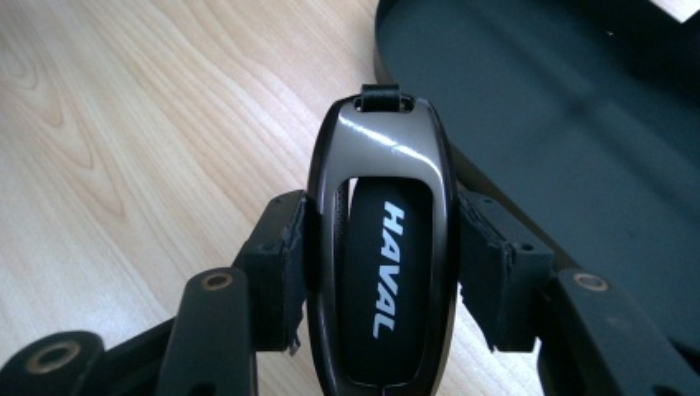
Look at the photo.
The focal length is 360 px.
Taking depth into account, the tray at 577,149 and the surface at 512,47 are 81 mm apart.
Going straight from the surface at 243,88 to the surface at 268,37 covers 42 mm.
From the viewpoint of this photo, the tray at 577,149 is 221 mm away.
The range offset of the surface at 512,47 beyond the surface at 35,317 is 42 mm.
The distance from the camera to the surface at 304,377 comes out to 189 mm.
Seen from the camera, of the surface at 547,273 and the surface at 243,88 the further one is the surface at 243,88.
